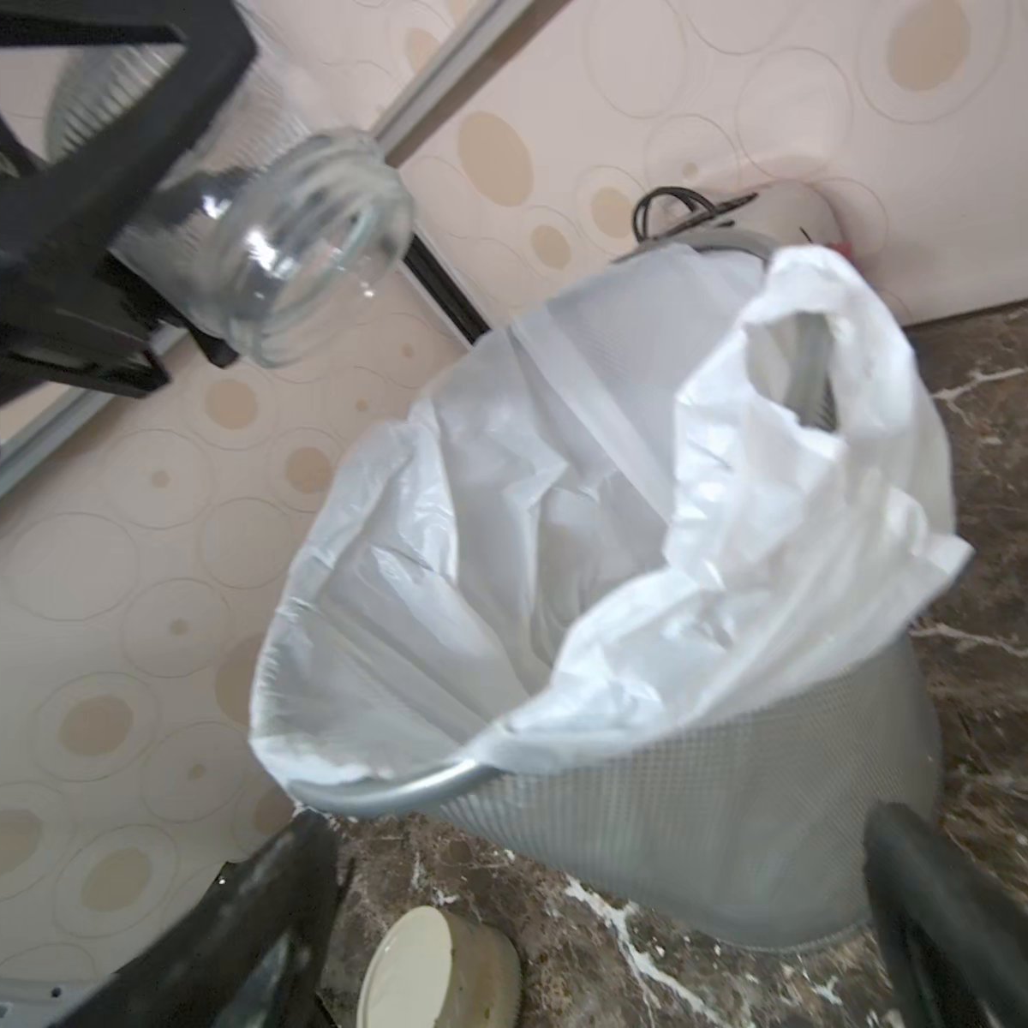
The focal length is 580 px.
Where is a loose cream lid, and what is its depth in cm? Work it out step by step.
Pixel: (439, 974)
Endpoints: (368, 966), (519, 966)
Size in the image = 519 - 368 = 151 px
Physical size ~ 9.8 cm
Distance = focal length * physical size / size in the image = 580 * 9.8 / 151 = 37.6 cm
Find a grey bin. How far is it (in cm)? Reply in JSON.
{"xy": [670, 829], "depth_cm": 21.0}
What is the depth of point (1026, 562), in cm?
37.3
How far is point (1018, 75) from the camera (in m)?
0.44
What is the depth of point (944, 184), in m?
0.51
